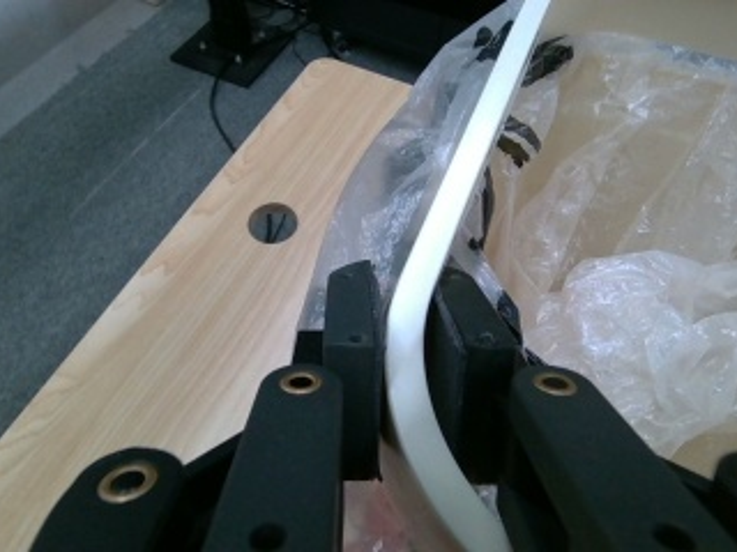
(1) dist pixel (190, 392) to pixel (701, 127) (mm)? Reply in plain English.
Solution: Around 377 mm, point to point.
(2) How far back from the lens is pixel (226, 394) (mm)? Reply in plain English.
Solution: Roughly 404 mm.
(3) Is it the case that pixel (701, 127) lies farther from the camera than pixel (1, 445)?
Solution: no
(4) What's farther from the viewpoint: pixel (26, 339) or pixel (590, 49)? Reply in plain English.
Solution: Pixel (26, 339), by depth.
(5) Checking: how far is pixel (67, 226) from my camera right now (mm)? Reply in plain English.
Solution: About 1240 mm.
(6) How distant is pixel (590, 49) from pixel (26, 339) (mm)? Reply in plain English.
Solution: Best guess: 1267 mm.
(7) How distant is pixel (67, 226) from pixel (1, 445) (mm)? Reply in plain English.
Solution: It comes to 1022 mm.
